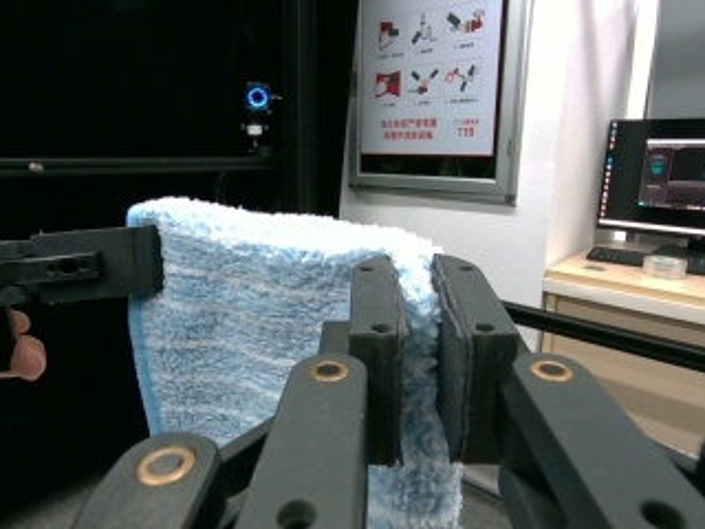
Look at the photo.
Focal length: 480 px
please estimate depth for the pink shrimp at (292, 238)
not in view
